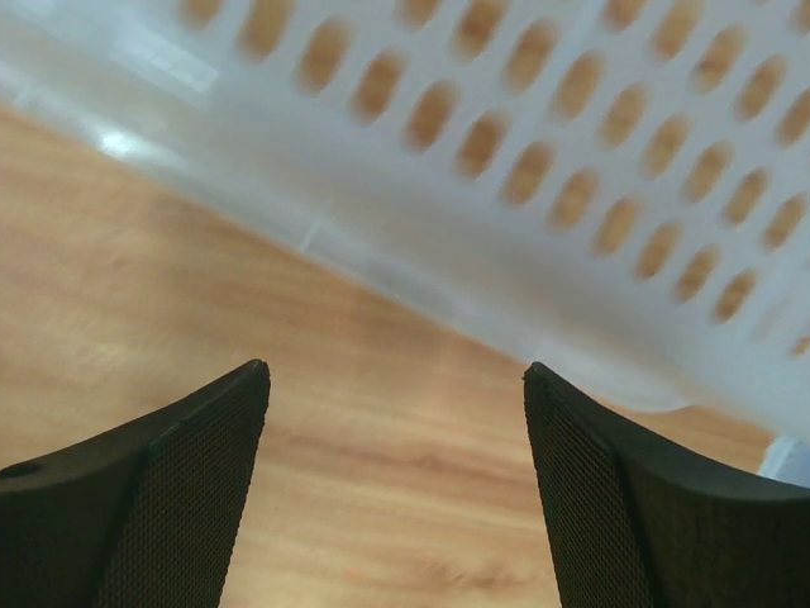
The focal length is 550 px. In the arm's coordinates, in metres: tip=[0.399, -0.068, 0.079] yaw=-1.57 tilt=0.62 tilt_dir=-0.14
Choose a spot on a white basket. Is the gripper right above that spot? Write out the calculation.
White basket: pixel (635, 180)
Going straight down, the gripper lands at: (386, 313)
Offset right in the picture: about 0.091 m
Offset up in the picture: about 0.049 m
Picture right, in the arm's axes = (cos(yaw), sin(yaw)) = (cos(-1.57), sin(-1.57)) = (0.001, -1.000)
Picture up, in the arm's axes = (-sin(yaw), cos(yaw)) = (1.000, 0.001)
Move = offset right * picture right + offset up * picture up = 0.091 * (0.001, -1.000) + 0.049 * (1.000, 0.001) = (0.049, -0.091) m
Target = tip + move = (0.399, -0.068) + (0.049, -0.091) = (0.448, -0.159) m
Length of the move = sqrt(0.049^2 + (-0.091)^2) = 0.103 m
Lined up (within 0.02 m)? 0.103 >= 0.02, so no
